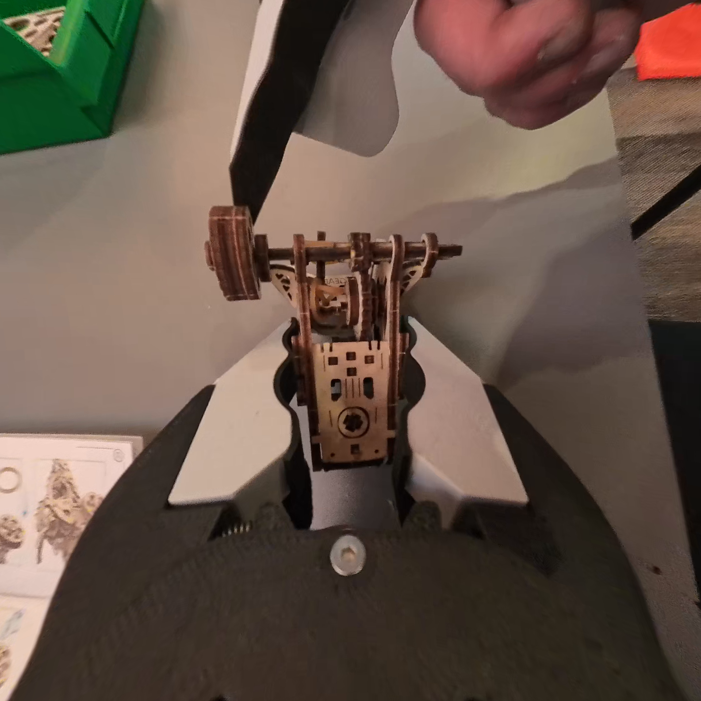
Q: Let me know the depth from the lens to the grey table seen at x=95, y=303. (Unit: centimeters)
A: 20.4 centimeters
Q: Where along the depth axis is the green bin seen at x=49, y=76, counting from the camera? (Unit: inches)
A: 7.7 inches
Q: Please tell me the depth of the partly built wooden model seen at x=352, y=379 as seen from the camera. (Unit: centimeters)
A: 11.8 centimeters
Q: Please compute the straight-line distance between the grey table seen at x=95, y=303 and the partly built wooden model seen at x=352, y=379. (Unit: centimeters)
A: 20.3 centimeters
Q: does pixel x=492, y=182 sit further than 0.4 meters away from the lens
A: No
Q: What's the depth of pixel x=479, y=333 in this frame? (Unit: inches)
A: 6.3 inches
